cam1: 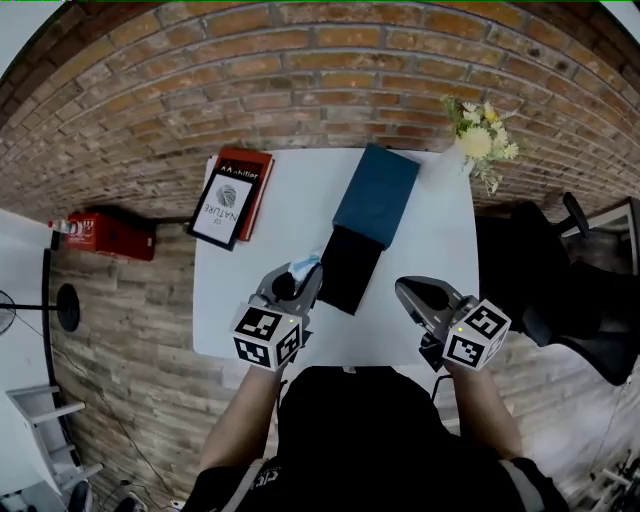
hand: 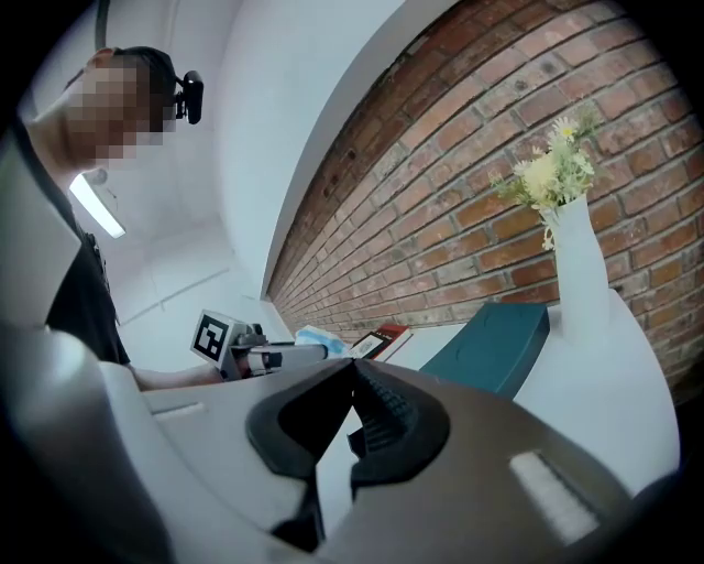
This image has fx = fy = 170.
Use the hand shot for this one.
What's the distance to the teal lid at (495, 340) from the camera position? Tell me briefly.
9.2 inches.
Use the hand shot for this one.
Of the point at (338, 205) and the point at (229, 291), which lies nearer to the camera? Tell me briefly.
The point at (338, 205), I think.
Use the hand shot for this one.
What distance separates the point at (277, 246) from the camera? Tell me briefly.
Estimated at 40.3 inches.
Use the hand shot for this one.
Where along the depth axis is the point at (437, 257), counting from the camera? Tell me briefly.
16.8 inches, roughly.
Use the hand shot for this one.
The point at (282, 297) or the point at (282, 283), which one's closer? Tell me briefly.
The point at (282, 283).
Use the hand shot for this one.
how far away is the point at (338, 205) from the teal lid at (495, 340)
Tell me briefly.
Around 24.7 inches, point to point.
